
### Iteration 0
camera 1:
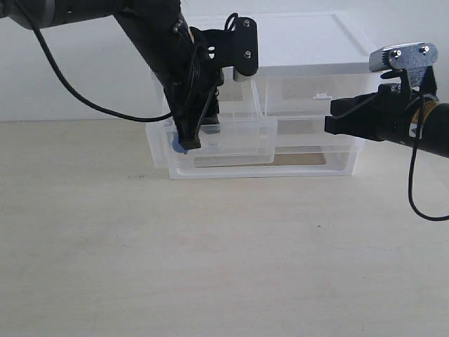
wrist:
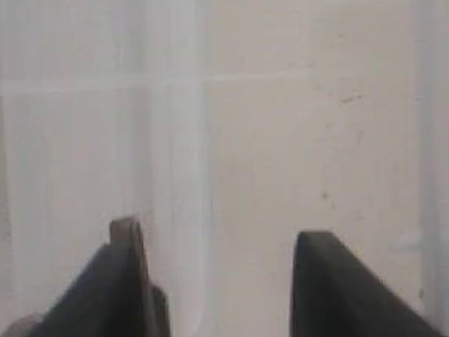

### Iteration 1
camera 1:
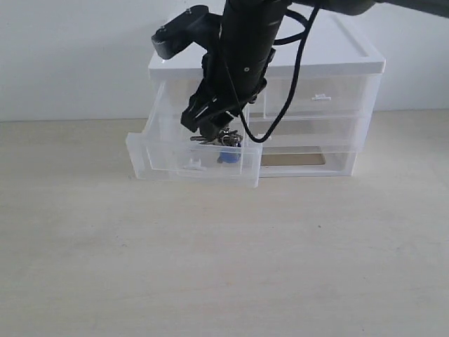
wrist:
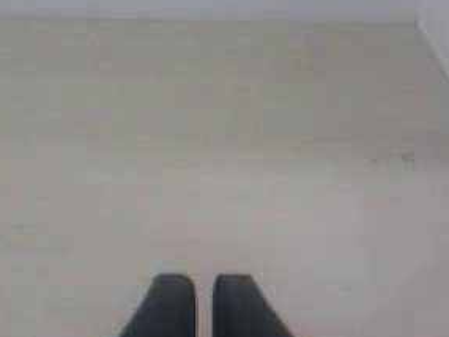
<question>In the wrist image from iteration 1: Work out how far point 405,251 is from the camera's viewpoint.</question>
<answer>Depth: 41.6 centimeters.</answer>
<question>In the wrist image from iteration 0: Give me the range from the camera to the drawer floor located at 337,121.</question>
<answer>Depth: 29.6 centimeters.</answer>
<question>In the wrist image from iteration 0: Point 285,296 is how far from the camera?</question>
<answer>31.2 centimeters.</answer>
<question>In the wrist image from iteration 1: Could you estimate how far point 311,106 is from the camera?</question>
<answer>I'd estimate 54.2 centimeters.</answer>
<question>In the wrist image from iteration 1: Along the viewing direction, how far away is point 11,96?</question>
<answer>Estimated at 54.4 centimeters.</answer>
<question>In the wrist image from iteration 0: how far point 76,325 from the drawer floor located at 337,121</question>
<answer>21.3 centimeters</answer>
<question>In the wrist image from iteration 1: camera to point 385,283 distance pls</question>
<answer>Roughly 39.3 centimeters.</answer>
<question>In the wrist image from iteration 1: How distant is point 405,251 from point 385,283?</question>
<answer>~3.1 centimeters</answer>
